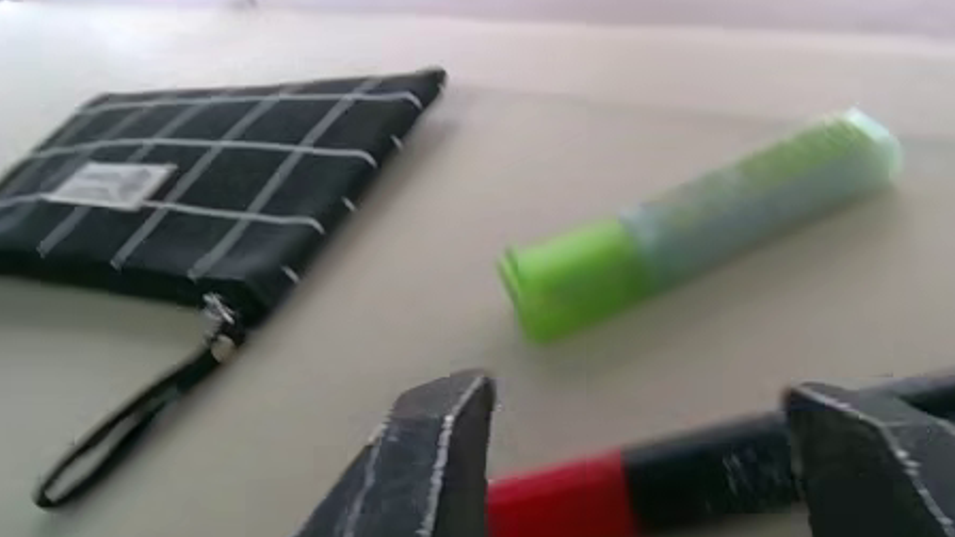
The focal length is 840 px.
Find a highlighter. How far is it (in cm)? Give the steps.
Position in the image: (704, 222)
Endpoints: (512, 303), (898, 142)
Size in pixels = √((898 - 512)² + (303 - 142)²) = 418 px
Real size ≈ 10.7 cm
Depth = focal length · real size / size in pixels = 840 · 10.7 / 418 = 21.5 cm
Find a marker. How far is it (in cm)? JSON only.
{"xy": [725, 472], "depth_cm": 16.2}
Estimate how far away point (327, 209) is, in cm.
27.4
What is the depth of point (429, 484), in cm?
6.9
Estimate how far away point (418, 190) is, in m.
0.288
